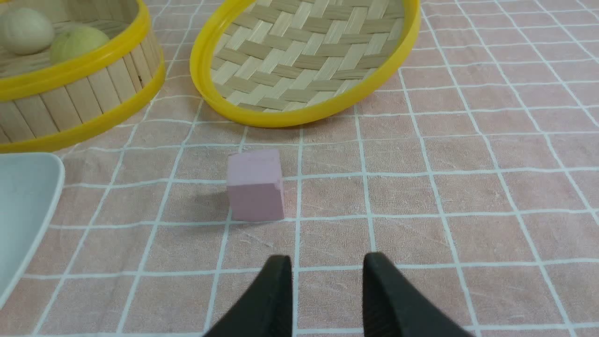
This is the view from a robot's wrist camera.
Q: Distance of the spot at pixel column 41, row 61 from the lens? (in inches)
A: Approximately 16.9 in.
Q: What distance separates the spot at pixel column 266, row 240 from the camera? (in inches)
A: Approximately 10.7 in.
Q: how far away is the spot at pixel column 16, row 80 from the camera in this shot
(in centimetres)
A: Approximately 32.0 cm.
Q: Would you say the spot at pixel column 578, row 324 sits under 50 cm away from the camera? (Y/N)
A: Y.
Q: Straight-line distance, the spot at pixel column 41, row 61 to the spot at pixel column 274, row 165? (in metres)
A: Approximately 0.311 m.
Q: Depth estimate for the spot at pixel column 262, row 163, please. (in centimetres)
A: Approximately 27.7 cm.
